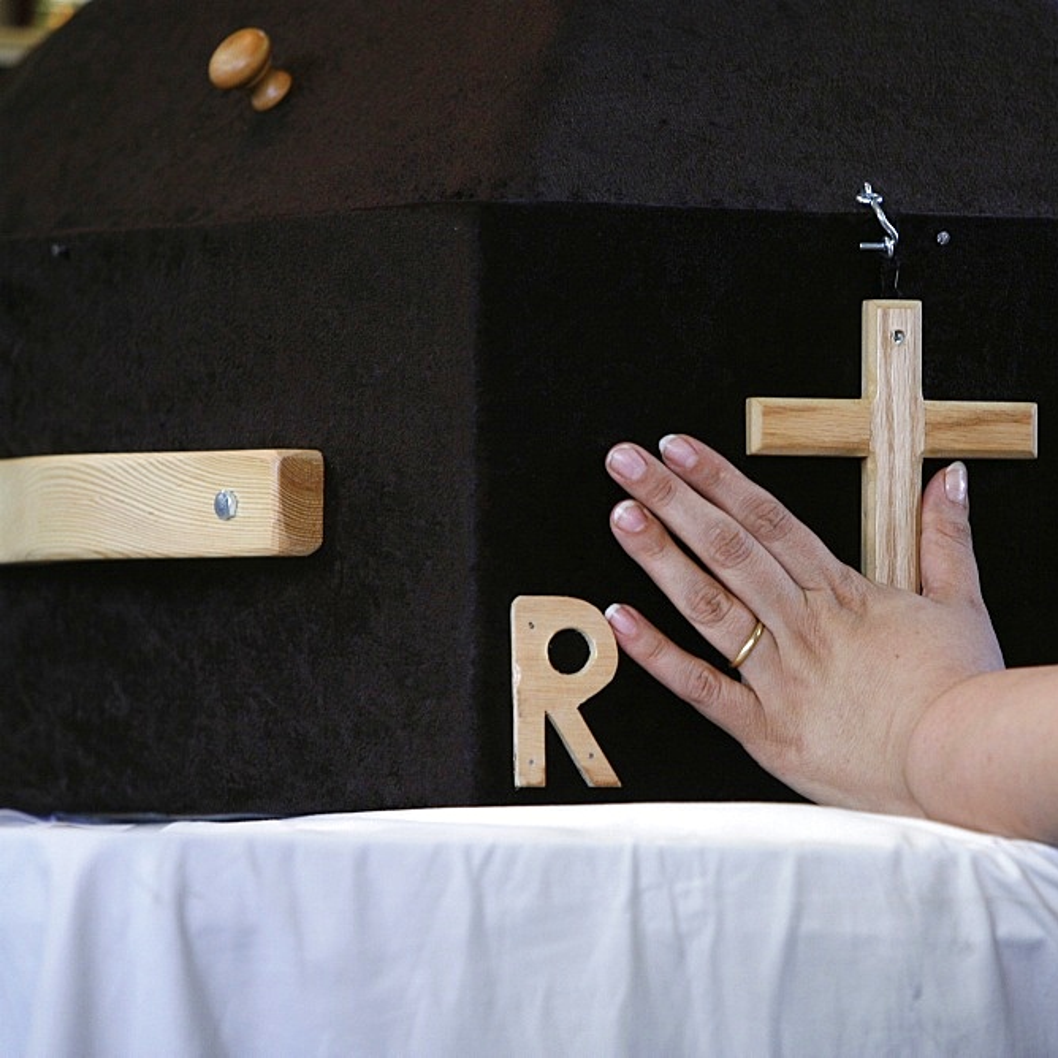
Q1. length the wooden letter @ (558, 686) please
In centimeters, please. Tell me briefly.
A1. It's about 8.1 cm long.

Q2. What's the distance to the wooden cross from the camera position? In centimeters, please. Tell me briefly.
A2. The camera is 115.6 cm from the wooden cross.

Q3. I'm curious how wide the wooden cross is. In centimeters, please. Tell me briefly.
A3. I'd estimate 12.7 cm.

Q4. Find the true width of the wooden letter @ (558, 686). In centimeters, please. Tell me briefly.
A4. roughly 4.2 cm

